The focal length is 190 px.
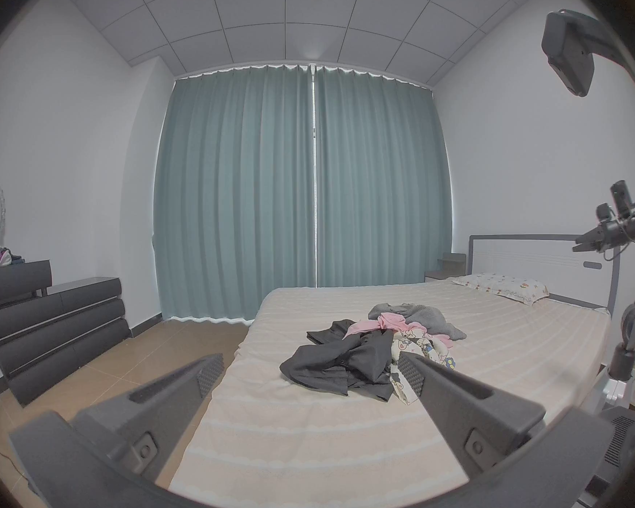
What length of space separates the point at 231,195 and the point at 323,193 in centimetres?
86.4

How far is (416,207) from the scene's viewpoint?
1.875 meters

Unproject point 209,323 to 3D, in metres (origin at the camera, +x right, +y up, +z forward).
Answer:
(-1.094, -0.697, 1.660)

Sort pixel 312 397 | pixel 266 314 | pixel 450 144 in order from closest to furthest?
pixel 312 397
pixel 266 314
pixel 450 144

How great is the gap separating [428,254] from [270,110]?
227.1cm

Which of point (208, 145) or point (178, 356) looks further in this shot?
point (208, 145)

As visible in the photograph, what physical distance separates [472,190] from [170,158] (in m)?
3.159

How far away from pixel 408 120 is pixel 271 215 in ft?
6.334

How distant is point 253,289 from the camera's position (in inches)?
67.00

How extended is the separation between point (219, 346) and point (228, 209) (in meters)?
1.206

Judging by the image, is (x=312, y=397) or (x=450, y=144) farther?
(x=450, y=144)

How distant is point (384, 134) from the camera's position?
1.788m

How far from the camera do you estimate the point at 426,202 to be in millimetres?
1899

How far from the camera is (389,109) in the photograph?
1.785m

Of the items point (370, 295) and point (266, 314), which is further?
point (370, 295)

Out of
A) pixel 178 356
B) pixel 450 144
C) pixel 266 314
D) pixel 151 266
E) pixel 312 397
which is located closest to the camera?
pixel 312 397

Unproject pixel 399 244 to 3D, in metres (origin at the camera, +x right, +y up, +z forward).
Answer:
(0.844, 0.098, 1.866)

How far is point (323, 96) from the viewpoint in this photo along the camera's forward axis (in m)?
1.682

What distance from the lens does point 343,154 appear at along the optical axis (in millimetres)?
1739

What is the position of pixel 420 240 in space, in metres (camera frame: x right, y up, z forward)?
(1.115, 0.153, 1.906)

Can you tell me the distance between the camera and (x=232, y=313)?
1.705m

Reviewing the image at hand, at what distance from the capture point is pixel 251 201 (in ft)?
5.441

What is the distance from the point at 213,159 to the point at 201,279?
3.904ft
